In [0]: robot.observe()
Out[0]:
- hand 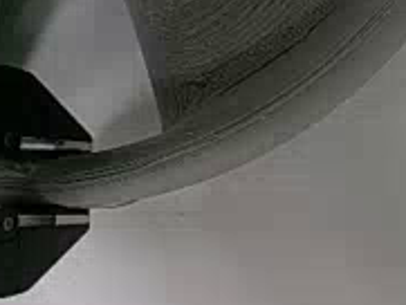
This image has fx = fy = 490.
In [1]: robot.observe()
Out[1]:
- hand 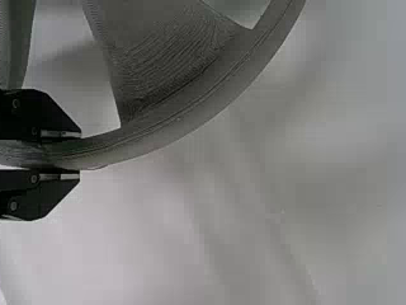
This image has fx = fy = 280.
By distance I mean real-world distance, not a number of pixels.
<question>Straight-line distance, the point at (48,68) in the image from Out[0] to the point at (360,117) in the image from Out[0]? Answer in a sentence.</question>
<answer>The distance separating the point at (48,68) in the image from Out[0] and the point at (360,117) in the image from Out[0] is roughly 12.3 centimetres.</answer>
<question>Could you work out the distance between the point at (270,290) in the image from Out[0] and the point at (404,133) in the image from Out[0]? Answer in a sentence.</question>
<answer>The distance from the point at (270,290) in the image from Out[0] to the point at (404,133) in the image from Out[0] is 7.7 centimetres.</answer>
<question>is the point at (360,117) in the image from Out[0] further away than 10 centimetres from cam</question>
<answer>Yes.</answer>
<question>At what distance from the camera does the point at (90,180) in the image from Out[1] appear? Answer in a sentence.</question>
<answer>The point at (90,180) in the image from Out[1] sits 24.5 centimetres from the camera.</answer>
